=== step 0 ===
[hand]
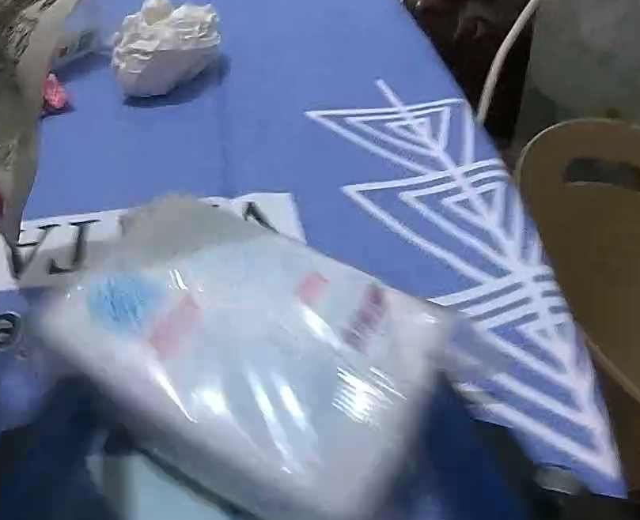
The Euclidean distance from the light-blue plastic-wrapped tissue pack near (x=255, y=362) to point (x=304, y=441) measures 2 centimetres.
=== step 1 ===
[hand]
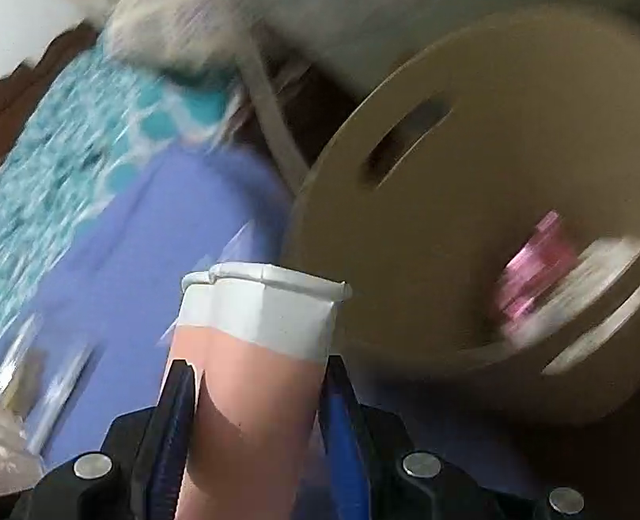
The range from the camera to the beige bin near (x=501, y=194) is 33 centimetres.
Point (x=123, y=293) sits 40 centimetres from the camera.
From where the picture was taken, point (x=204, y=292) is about 12 centimetres away.
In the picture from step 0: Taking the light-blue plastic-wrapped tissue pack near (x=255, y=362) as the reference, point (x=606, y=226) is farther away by 20 centimetres.
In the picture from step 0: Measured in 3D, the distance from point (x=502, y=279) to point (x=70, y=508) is 15 centimetres.
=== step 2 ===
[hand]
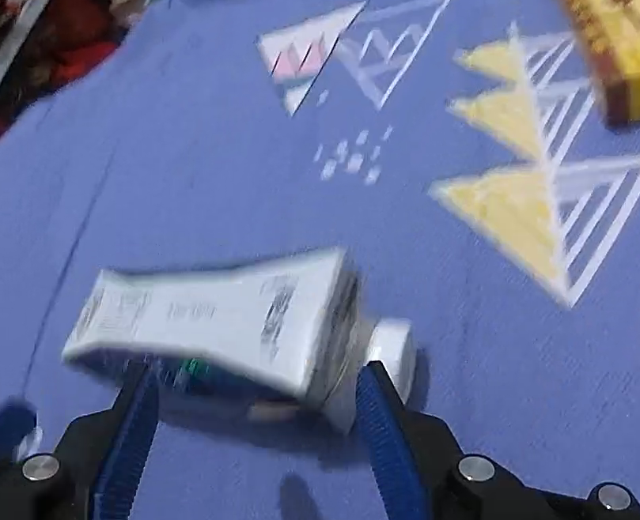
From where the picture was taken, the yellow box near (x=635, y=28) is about 15 centimetres away.
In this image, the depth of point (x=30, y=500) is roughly 6 centimetres.
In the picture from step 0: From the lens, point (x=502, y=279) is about 16 centimetres away.
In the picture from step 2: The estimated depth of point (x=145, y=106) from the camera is 36 centimetres.
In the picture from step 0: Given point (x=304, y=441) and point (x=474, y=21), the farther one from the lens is point (x=474, y=21).
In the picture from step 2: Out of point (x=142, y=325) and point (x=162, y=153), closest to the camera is point (x=142, y=325).
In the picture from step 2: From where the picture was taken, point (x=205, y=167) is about 28 centimetres away.
